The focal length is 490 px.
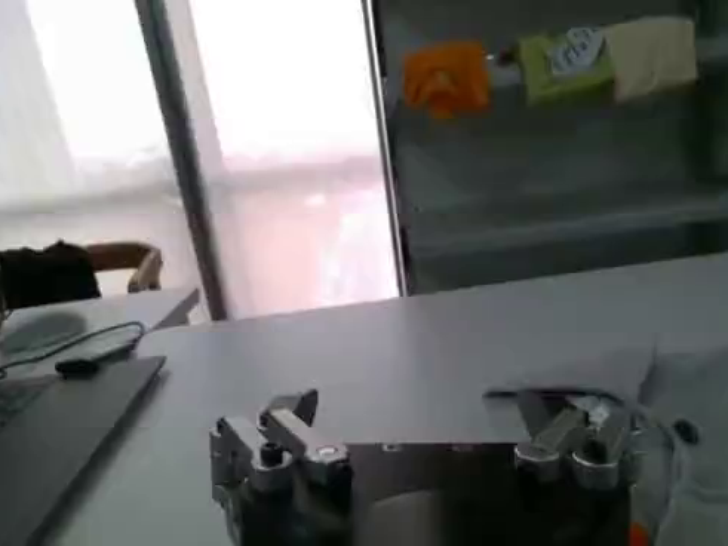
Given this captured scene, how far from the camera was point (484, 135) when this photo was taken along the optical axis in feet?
4.725

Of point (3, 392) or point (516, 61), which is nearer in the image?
point (3, 392)

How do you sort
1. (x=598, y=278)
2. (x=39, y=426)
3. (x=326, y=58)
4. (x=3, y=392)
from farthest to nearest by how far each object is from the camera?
(x=326, y=58) → (x=598, y=278) → (x=3, y=392) → (x=39, y=426)

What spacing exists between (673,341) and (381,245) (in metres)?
1.353

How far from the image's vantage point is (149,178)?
1761mm

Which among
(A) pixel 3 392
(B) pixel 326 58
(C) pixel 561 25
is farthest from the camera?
(B) pixel 326 58

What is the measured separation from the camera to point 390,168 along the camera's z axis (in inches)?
39.61

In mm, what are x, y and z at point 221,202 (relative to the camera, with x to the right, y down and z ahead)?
(-499, -248, 1754)

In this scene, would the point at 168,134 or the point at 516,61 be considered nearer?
the point at 516,61

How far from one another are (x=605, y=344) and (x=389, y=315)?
0.767 feet

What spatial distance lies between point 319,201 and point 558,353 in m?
1.378

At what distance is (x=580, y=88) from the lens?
3.396 feet

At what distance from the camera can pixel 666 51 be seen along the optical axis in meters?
1.028

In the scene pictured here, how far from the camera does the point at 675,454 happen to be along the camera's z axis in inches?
10.43

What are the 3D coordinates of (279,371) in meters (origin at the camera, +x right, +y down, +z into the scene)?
(-0.079, 0.093, 0.465)

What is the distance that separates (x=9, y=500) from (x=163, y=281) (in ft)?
5.359

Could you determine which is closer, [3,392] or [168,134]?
[3,392]

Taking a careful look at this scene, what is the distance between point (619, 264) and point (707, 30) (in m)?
0.692

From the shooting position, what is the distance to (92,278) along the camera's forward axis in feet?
5.357

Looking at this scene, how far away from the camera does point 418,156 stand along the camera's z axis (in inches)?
57.64

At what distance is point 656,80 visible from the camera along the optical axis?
1.038 m

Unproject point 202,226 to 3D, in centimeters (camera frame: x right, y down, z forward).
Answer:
(-57.2, -16.5, 177.1)

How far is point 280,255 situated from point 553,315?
1.388 metres
